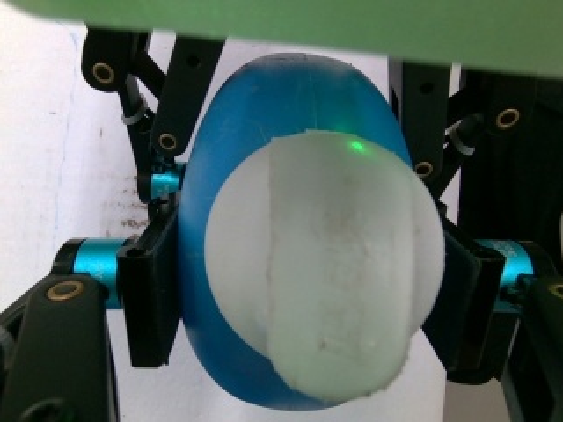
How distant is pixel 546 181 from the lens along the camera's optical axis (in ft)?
1.392

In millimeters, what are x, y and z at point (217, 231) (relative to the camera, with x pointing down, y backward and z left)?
(4, -68, 12)

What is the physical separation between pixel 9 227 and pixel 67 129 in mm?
84

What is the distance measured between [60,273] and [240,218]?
41 millimetres

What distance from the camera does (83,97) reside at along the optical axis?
279 mm

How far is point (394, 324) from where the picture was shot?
5.6 centimetres

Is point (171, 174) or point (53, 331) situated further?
point (171, 174)

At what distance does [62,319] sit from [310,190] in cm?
4.6

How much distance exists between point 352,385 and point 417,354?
26.6 cm

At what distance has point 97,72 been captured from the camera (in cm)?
10.8

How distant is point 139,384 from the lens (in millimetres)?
270

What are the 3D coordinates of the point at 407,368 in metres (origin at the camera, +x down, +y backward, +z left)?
(0.118, -0.290, -0.093)

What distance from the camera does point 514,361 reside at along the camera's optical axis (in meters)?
0.075

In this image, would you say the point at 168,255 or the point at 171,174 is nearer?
the point at 168,255

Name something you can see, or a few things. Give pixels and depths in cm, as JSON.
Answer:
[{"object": "white cap", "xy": [326, 264], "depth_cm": 5.7}]

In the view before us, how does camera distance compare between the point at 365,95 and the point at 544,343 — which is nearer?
the point at 544,343

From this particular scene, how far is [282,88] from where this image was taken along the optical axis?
0.082 m

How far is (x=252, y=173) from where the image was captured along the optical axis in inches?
2.62
